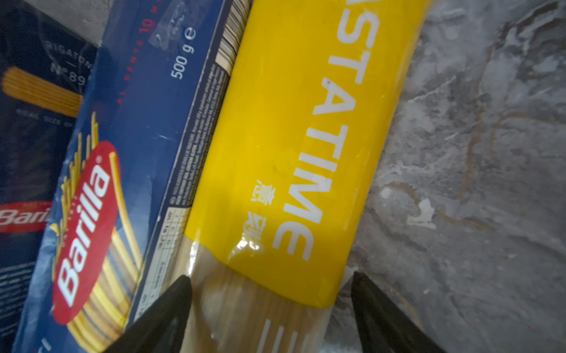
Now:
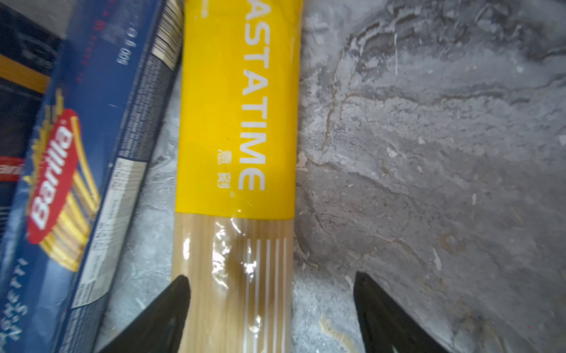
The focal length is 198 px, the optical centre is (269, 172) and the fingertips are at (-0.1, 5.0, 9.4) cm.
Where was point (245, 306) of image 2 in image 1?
out of view
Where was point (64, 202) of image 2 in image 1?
[99, 271]
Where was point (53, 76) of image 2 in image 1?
[87, 95]
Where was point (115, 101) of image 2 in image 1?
[166, 131]
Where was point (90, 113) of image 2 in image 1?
[132, 149]
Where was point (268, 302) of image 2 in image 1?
out of view
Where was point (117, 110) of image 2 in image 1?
[168, 143]
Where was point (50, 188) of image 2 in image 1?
[81, 249]
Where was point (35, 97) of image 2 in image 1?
[65, 123]
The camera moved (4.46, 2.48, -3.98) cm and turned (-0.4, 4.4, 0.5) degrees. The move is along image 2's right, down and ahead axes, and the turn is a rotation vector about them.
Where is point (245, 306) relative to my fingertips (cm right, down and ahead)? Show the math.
In image 1: out of view, so can't triangulate
Depth by eye: about 11.3 cm
Right of the camera: about -1.4 cm
Down from the camera: about 7.2 cm
From the fingertips = (right, down, depth) - fingertips = (-1.4, 7.2, 11.3) - (-0.1, 5.0, 9.4) = (-1.3, 2.2, 1.9) cm
Between the fingers? no
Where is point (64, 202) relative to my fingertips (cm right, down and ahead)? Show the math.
In image 1: (99, 271)
Lens distortion: small
With the camera's turn undone = (99, 271) rotated by (0.4, -4.4, -0.5) degrees = (72, 278)
Shift in y = 278 - 202 = 76 px
Pixels from centre = 278 - 172 = 106 px
Depth = (focal length * move down - pixels from centre * move ahead) / shift = (198 * 2.48 - 106 * (-3.98)) / 76 = (491.04 - (-421.88)) / 76 = 912.92 / 76 = 12.0 cm
Right of the camera = (x - centre x) * depth / focal length = (64 - 269) * 12.0 / 198 = -12.4 cm
Down from the camera = (y - centre y) * depth / focal length = (202 - 172) * 12.0 / 198 = 1.8 cm
From the fingertips = (right, down, depth) - fingertips = (-12.4, 1.8, 12.0) - (-0.1, 5.0, 9.4) = (-12.3, -3.2, 2.6) cm
Between the fingers? no
